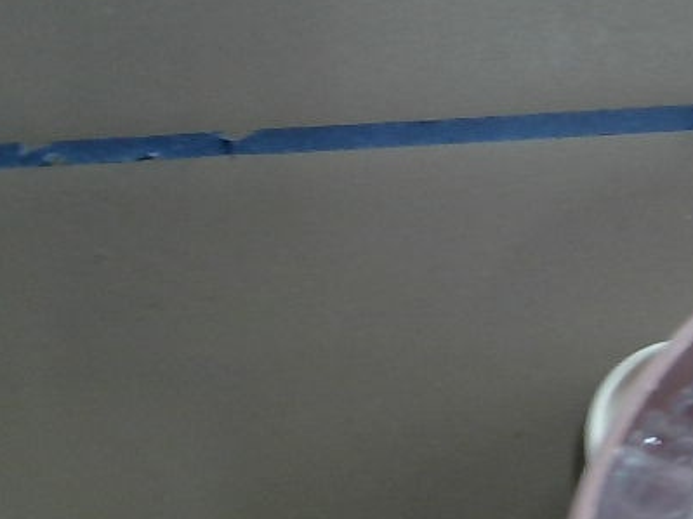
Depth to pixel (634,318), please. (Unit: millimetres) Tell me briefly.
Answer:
Pixel (634,318) has a depth from the camera of 285 millimetres.
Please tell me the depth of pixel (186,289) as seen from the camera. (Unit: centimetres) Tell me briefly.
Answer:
From the lens, pixel (186,289) is about 30.6 centimetres away.
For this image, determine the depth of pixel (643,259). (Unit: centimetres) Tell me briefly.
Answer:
The distance from the camera to pixel (643,259) is 28.8 centimetres.
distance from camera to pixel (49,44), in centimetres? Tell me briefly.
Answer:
The depth of pixel (49,44) is 33.3 centimetres.
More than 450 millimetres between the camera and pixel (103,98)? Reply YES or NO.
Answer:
NO
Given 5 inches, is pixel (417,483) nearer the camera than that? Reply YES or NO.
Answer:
NO
